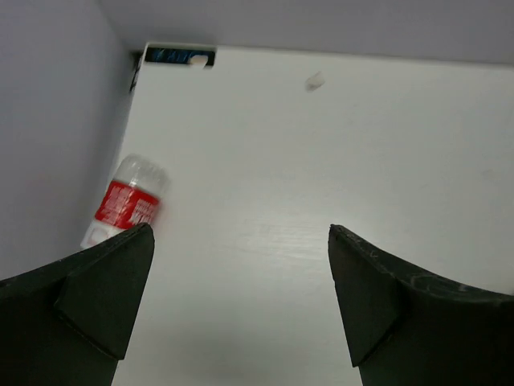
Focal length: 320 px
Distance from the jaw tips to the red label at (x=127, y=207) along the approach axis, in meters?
0.137 m.
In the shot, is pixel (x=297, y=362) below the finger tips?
Yes.
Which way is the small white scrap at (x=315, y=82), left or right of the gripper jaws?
Right.
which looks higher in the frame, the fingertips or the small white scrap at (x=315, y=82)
The small white scrap at (x=315, y=82).
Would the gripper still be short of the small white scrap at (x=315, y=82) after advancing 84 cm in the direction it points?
No.
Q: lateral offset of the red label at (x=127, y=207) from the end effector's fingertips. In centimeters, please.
13.8 cm left.
